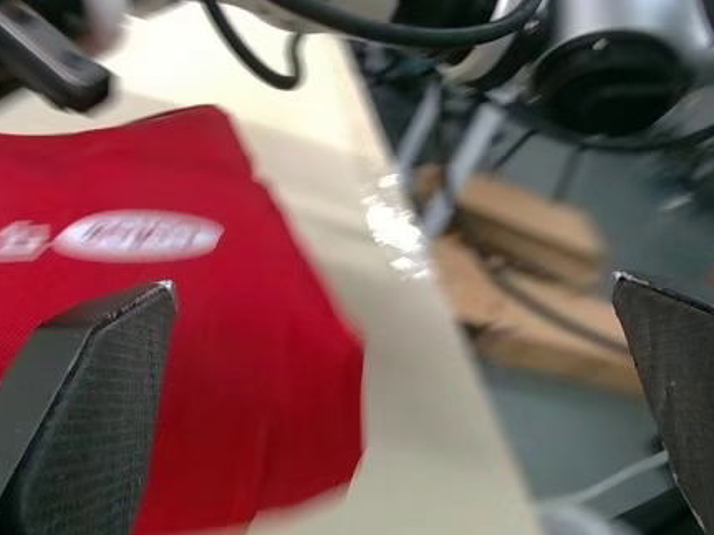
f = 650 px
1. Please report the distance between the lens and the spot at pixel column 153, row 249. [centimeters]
Seen from the camera, the spot at pixel column 153, row 249 lies at a depth of 17.4 centimeters.
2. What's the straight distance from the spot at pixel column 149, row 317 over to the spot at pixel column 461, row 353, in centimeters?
The spot at pixel column 149, row 317 and the spot at pixel column 461, row 353 are 20.2 centimeters apart.
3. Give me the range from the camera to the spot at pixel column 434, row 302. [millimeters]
In camera coordinates, the spot at pixel column 434, row 302 has a depth of 302 millimeters.
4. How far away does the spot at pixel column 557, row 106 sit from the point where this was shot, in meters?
Seen from the camera, the spot at pixel column 557, row 106 lies at a depth of 0.281 meters.
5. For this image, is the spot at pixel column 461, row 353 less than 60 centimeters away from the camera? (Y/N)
Y
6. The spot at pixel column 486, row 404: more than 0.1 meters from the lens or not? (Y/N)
Y
